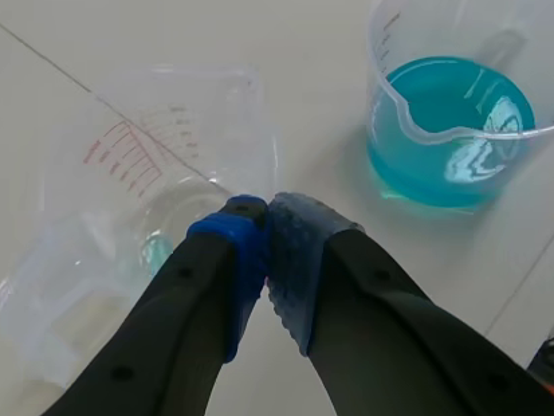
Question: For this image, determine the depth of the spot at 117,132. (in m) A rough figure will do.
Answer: 0.30 m

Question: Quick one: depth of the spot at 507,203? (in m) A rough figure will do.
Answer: 0.28 m

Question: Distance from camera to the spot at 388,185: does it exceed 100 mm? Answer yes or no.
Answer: yes

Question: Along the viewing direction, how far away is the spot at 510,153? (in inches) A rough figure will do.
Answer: 9 in

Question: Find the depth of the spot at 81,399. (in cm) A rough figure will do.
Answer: 6 cm

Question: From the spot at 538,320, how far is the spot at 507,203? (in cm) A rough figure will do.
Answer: 6 cm

